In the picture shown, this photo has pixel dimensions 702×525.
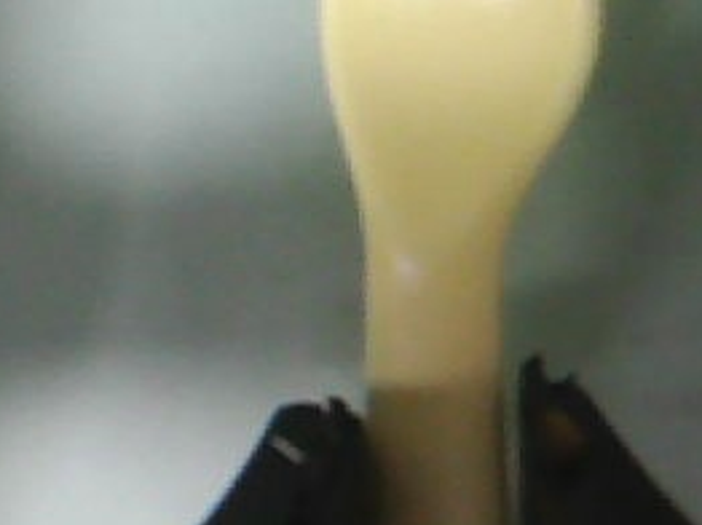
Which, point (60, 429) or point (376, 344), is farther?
point (60, 429)

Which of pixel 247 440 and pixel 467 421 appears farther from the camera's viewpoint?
pixel 247 440

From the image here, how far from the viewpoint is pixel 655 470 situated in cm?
13.8

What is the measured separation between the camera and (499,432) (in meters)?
0.111

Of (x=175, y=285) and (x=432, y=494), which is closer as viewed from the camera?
(x=432, y=494)

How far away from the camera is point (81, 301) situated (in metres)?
0.137

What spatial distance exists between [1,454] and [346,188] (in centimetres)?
4.7

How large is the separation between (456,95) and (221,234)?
0.036 meters

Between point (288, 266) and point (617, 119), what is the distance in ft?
0.118

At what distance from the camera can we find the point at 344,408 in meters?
0.114

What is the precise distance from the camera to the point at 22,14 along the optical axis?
0.128 metres

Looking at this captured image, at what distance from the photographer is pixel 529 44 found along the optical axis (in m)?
0.106

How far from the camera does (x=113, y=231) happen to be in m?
0.135

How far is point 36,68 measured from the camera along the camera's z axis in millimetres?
130

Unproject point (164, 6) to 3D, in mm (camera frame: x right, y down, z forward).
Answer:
(-18, -25, 127)

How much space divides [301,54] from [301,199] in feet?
0.048

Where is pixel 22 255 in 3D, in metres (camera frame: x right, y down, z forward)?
(-0.033, -0.001, 0.136)

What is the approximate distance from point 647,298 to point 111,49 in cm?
5.9

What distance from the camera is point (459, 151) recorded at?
0.108 meters

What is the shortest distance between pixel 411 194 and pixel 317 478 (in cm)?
2.5

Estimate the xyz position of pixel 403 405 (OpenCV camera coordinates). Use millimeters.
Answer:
(4, 12, 110)
